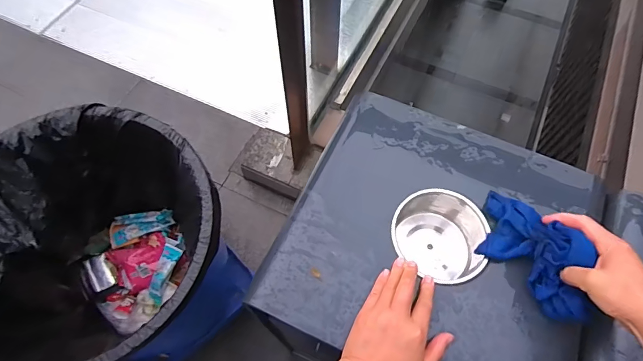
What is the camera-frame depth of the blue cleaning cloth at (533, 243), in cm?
45.4
